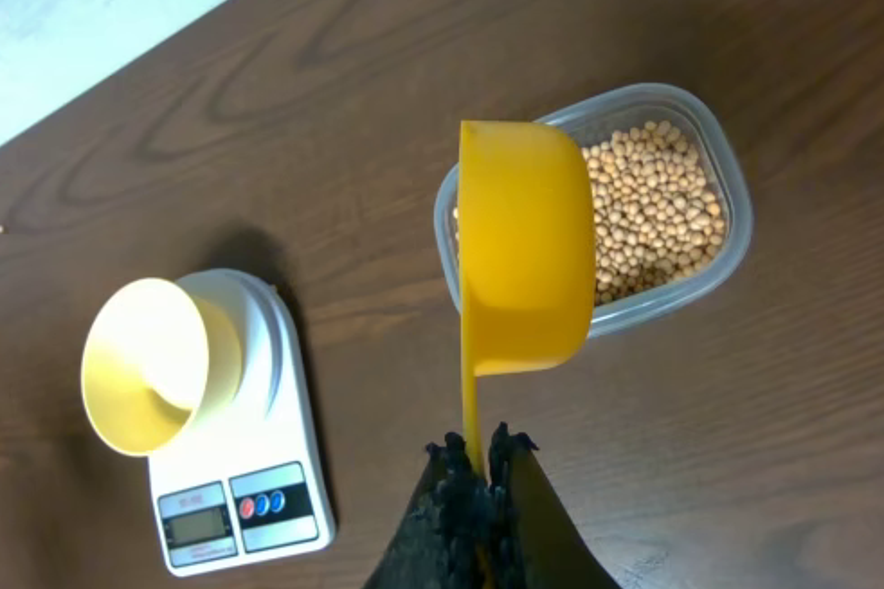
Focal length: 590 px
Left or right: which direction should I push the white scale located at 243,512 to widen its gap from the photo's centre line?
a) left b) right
a

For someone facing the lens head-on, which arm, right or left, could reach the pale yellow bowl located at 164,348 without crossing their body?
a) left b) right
b

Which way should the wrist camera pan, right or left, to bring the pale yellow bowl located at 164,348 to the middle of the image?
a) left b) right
a

